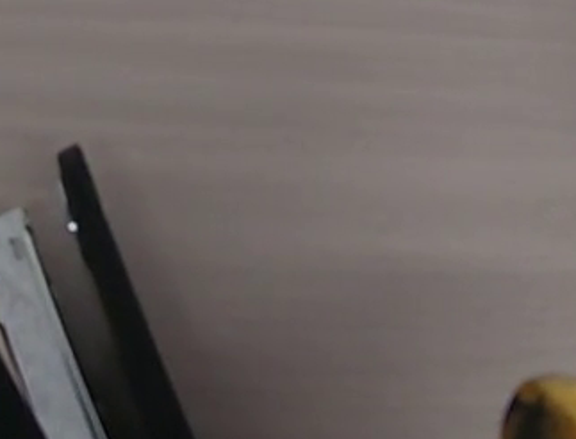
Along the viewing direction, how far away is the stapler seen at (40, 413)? 16.4 cm
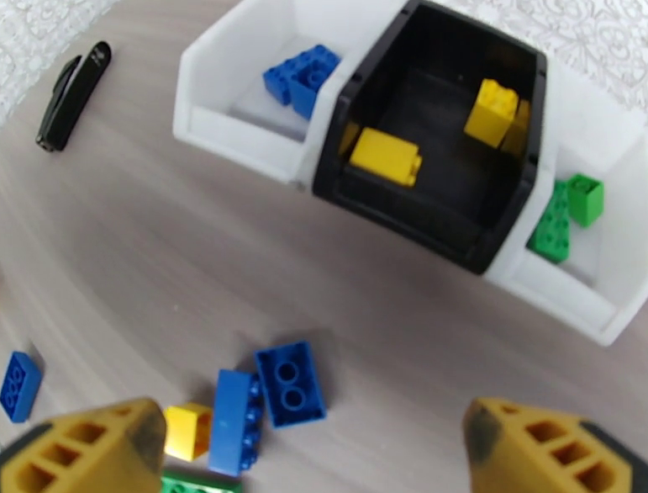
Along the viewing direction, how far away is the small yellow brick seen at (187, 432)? 17.2 cm
